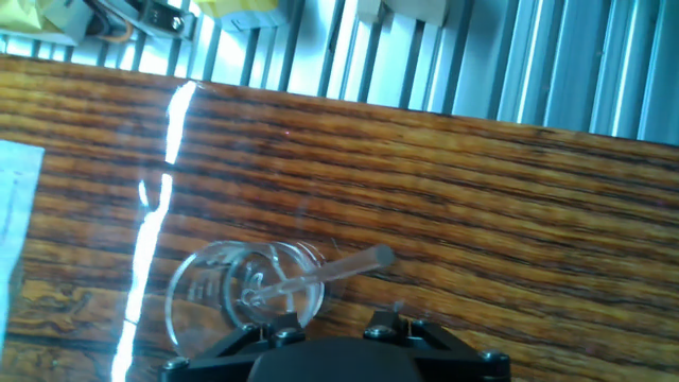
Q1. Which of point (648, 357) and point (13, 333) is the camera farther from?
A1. point (13, 333)

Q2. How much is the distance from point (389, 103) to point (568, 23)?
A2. 17.2 cm

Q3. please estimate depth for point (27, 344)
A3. 48.7 cm

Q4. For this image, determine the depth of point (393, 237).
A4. 43.7 cm

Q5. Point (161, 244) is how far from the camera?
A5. 47.3 cm

